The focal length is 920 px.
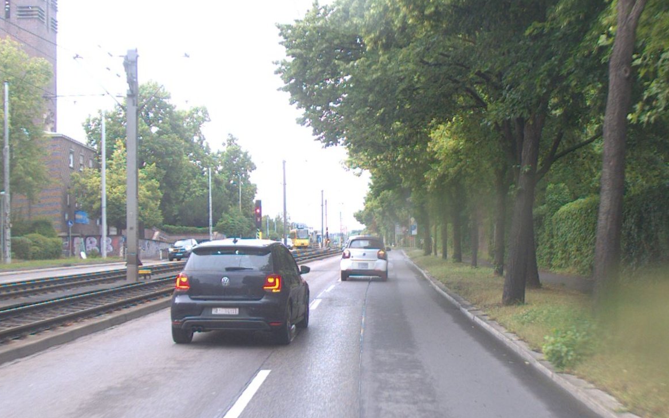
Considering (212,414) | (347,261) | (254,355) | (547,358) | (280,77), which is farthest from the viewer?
(347,261)

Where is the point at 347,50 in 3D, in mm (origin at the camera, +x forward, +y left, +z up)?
(22377, -332, 3650)

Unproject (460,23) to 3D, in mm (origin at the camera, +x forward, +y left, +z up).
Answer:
(20446, -2800, 3919)

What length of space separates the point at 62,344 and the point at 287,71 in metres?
11.1

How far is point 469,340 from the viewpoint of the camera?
13.8m

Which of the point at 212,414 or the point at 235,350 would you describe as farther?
the point at 235,350

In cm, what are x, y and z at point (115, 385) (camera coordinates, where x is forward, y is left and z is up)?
(944, 221, -170)

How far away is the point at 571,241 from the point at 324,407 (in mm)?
27735

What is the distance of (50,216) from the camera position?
7664 centimetres

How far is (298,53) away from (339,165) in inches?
1289

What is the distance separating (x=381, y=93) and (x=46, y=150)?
174 feet

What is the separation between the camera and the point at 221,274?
12.1 meters

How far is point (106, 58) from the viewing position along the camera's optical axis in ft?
102

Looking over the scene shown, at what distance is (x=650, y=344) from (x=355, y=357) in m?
3.66

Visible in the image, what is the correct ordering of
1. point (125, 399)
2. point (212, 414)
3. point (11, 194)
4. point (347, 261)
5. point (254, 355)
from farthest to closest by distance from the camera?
point (11, 194) → point (347, 261) → point (254, 355) → point (125, 399) → point (212, 414)

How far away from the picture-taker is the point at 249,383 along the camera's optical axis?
31.6 ft

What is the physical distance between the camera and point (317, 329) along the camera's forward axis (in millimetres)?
15273

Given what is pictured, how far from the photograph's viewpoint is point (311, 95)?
2231 centimetres

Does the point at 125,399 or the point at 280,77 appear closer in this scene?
the point at 125,399

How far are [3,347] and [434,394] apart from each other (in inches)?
259

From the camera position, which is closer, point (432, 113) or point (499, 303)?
point (499, 303)

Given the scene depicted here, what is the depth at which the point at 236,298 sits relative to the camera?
12.0 meters

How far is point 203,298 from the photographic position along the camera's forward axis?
39.2 ft
